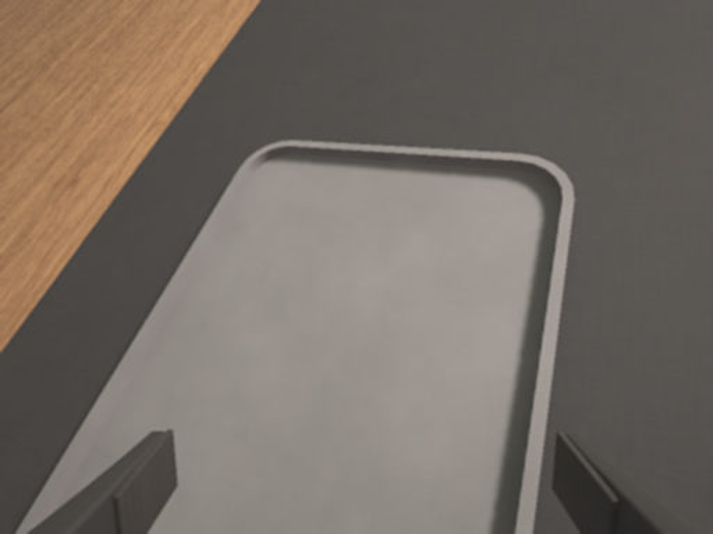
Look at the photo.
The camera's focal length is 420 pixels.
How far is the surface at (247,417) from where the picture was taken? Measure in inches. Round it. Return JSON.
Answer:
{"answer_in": 7}
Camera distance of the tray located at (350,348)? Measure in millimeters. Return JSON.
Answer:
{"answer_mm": 191}
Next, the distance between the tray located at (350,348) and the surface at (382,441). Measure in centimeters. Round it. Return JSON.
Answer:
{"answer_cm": 4}
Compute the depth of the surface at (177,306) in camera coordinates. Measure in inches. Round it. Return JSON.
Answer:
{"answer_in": 9}
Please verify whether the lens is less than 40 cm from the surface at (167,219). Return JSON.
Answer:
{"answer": true}
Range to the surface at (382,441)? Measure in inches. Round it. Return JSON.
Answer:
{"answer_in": 7}
